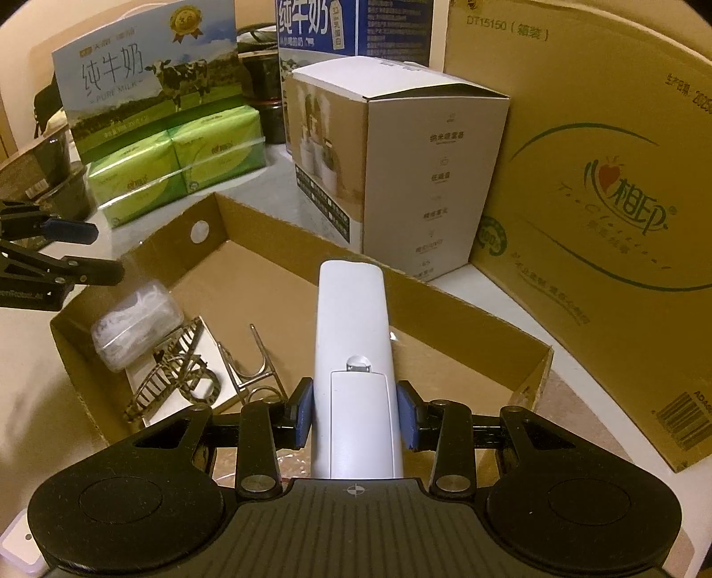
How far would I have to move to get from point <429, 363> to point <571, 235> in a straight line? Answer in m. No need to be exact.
~0.16 metres

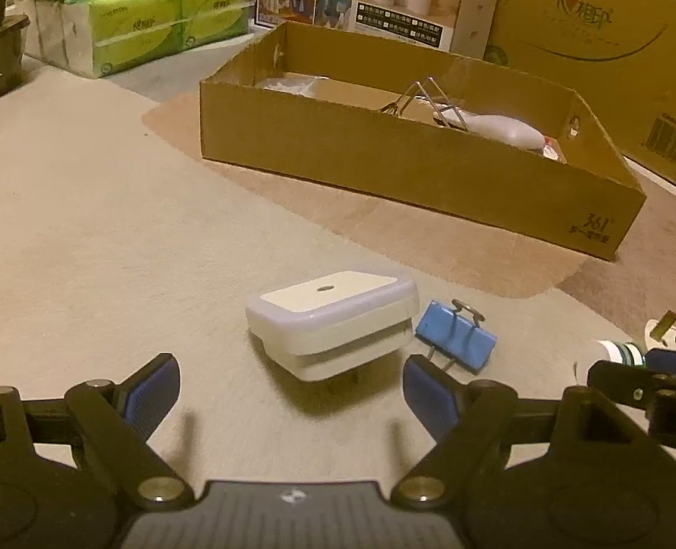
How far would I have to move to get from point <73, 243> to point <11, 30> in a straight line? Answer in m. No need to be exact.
~0.35 metres

